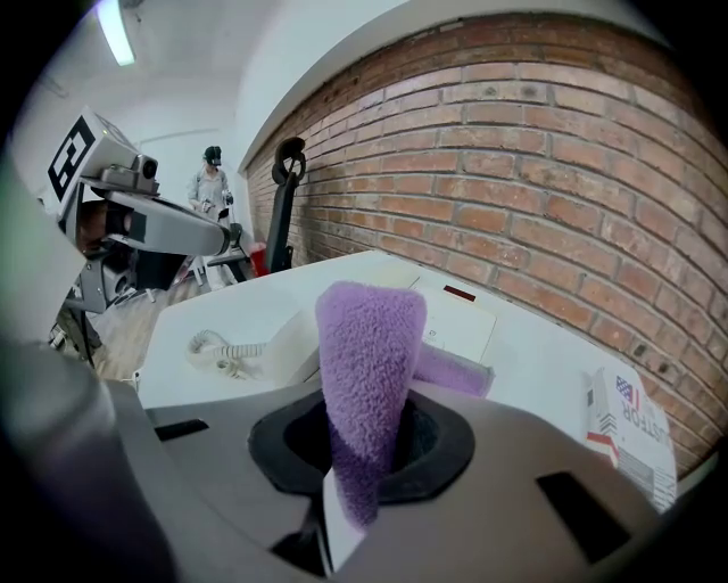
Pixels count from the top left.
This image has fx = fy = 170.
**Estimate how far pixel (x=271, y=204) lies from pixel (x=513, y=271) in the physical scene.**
169.8 cm

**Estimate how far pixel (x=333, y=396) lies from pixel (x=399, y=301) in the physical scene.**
4.5 cm

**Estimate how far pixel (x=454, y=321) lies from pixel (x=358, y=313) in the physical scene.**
13.5 cm

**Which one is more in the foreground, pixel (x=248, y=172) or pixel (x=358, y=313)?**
Pixel (x=358, y=313)

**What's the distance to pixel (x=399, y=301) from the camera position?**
6.2 cm

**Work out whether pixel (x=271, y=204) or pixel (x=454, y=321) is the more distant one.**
Pixel (x=271, y=204)

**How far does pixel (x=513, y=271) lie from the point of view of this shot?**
29.8 cm

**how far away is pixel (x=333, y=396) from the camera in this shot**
6.0 cm

